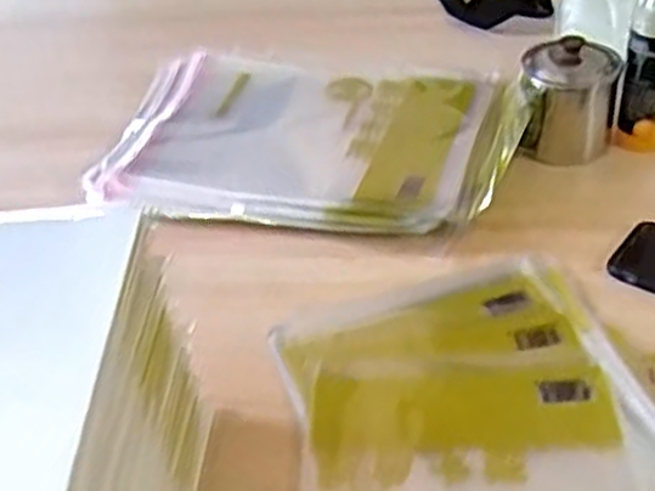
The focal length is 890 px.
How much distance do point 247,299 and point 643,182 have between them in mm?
380

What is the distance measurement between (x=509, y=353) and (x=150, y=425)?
286mm

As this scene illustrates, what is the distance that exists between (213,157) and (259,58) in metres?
0.19

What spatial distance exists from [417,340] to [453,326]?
3.2cm

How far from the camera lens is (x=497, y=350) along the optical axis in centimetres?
67.6

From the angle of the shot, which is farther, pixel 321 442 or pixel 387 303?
pixel 387 303

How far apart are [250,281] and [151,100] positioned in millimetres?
308

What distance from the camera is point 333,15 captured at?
3.471ft

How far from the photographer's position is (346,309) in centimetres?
72.8

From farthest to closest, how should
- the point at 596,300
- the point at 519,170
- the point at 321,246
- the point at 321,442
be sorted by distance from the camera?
the point at 519,170 > the point at 321,246 > the point at 596,300 > the point at 321,442

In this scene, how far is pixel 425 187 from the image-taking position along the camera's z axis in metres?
0.78

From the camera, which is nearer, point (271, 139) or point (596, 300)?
point (596, 300)

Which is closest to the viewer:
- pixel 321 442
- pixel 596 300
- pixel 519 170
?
pixel 321 442

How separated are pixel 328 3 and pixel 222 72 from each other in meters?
0.19

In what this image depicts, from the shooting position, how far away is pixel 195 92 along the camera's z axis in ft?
3.08

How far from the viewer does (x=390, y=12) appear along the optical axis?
1.07 m

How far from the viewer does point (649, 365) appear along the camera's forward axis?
2.136 feet

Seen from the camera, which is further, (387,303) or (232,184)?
(232,184)

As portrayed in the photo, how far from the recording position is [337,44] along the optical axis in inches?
39.89

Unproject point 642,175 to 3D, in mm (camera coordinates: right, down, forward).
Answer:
(290, -64, 830)

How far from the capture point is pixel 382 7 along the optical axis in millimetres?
1084

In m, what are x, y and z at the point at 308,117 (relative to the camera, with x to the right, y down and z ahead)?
(-0.019, -0.127, 0.886)

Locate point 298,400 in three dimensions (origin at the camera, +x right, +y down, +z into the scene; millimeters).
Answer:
(-21, 113, 651)
